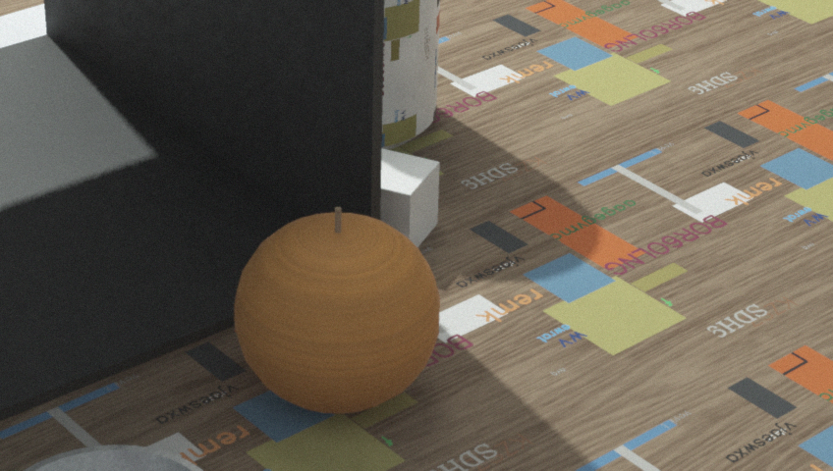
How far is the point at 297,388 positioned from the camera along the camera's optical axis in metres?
0.76

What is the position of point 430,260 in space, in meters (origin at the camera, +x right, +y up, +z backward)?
(0.006, -0.011, -0.886)

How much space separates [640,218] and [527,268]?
0.07 m

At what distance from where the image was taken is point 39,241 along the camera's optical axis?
88.0cm

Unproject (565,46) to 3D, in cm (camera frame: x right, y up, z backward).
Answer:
(8.0, 10.1, -107.2)

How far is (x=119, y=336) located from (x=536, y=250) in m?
0.19

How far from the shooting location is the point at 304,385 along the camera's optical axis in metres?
0.76

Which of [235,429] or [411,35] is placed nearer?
[235,429]

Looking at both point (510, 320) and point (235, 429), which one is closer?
point (235, 429)

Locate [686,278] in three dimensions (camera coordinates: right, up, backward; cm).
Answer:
(11.8, -1.9, -87.9)

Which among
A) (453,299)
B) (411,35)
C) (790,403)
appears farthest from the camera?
(411,35)

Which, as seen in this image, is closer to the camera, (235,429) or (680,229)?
(235,429)

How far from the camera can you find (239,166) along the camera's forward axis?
0.94 meters

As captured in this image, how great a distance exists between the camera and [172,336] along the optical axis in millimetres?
820

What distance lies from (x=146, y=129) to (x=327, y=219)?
8.81 inches

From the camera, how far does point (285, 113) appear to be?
889mm

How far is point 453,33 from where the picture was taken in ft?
3.55

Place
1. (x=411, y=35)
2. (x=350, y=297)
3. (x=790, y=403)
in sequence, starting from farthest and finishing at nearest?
(x=411, y=35)
(x=790, y=403)
(x=350, y=297)

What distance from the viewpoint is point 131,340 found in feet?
2.68

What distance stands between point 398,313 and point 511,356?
0.09 metres

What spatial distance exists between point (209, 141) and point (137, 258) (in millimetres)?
101

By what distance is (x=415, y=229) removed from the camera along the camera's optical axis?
88.5cm

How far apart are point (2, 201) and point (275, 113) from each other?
13.1 cm
